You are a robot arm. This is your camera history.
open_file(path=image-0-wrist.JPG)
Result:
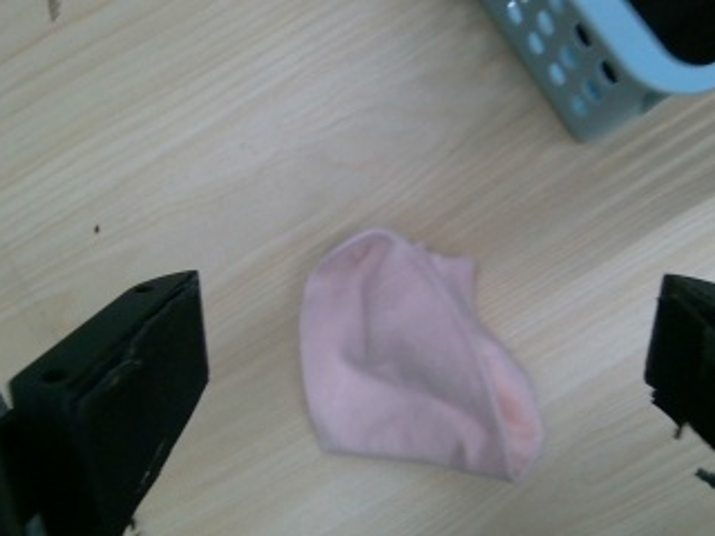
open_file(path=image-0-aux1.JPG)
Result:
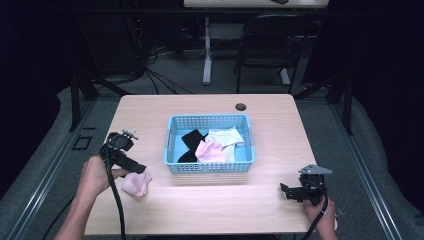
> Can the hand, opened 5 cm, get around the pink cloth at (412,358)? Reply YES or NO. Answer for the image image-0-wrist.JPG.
NO
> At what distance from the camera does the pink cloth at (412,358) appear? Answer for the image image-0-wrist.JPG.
I'd say 19.1 cm.
